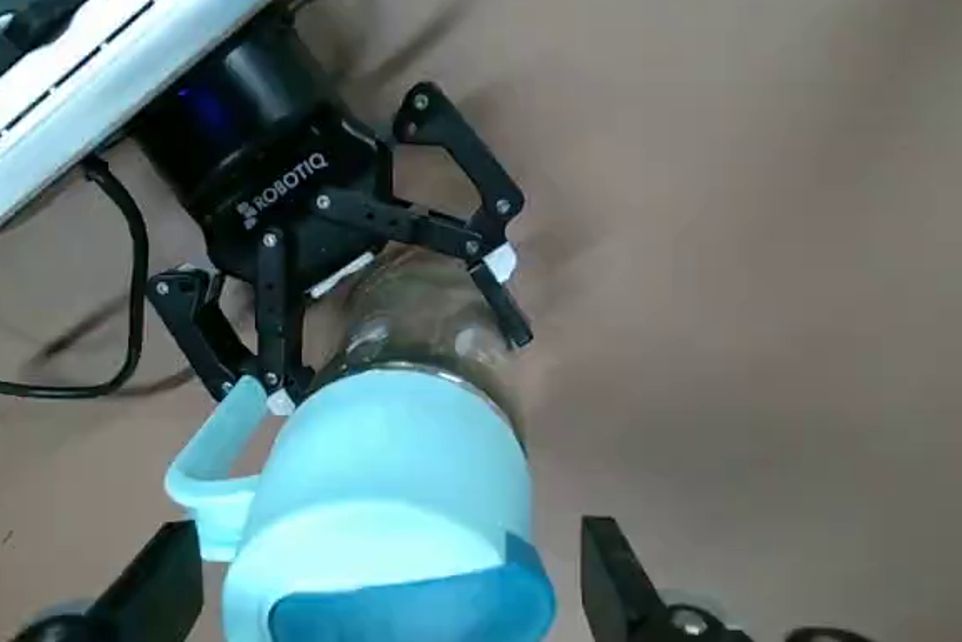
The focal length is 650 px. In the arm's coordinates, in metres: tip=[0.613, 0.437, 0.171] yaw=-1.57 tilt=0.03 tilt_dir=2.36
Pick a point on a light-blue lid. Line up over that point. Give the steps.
Light-blue lid: pixel (379, 562)
Spot straight below the gripper: (395, 524)
Gap right in the picture ≈ 0.001 m
Gap up in the picture ≈ 0.011 m, ignoring height (the point only appears below the landing spot because of the viewpoint)
Picture right, in the arm's axes = (cos(yaw), sin(yaw)) = (cos(-1.57), sin(-1.57)) = (0.001, -1.000)
Picture up, in the arm's axes = (-sin(yaw), cos(yaw)) = (1.000, 0.001)
Move = gap right × picture right + gap up × picture up = 0.001 × (0.001, -1.000) + 0.011 × (1.000, 0.001) = (0.011, -0.001) m
Target = tip + move = (0.613, 0.437) + (0.011, -0.001) = (0.624, 0.436) m
Length of the move = √(0.011² + (-0.001)²) = 0.011 m
Lined up already (within 0.02 m)? 0.011 < 0.02, so yes
